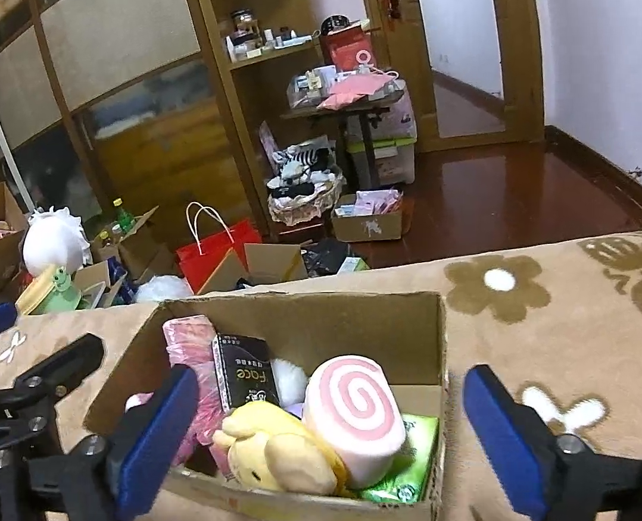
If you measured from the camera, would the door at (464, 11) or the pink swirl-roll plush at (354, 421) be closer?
The pink swirl-roll plush.
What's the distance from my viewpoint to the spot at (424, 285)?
39.6 cm.
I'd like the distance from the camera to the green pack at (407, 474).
20.6 cm.
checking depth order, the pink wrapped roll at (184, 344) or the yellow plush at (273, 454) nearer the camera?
The yellow plush.
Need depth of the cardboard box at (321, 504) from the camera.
14.3 cm.
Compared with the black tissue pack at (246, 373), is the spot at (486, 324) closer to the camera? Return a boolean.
False
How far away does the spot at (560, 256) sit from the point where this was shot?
36.7 cm.
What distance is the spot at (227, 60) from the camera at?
107.9 cm.
